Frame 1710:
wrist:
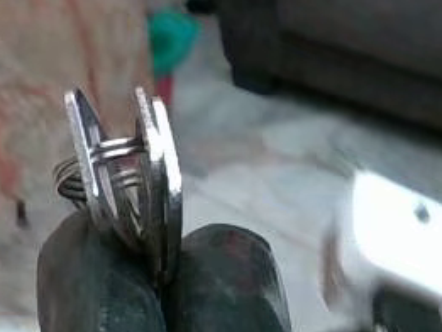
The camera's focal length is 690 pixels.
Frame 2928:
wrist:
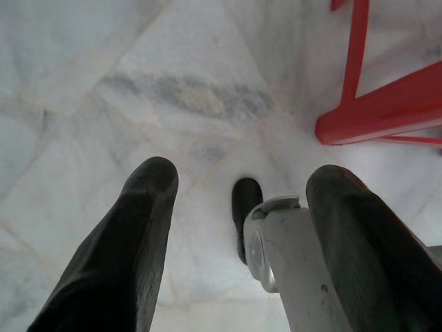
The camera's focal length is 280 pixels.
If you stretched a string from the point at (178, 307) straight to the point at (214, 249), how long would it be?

Around 6.3 inches

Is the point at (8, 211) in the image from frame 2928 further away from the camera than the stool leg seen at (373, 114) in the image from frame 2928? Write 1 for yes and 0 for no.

1

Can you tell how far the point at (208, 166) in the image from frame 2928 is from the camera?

Around 24.5 inches

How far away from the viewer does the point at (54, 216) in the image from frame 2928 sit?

Around 24.9 inches

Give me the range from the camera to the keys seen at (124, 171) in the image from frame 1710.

Around 3.1 inches

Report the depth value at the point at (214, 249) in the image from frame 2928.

Around 25.0 inches

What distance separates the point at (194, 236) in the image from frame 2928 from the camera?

Around 24.9 inches

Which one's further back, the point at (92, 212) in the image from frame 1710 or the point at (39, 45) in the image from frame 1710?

The point at (39, 45) in the image from frame 1710

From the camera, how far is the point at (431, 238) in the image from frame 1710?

Around 8.7 inches

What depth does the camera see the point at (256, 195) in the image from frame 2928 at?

Around 24.0 inches

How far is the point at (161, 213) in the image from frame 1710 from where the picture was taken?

Around 3.1 inches

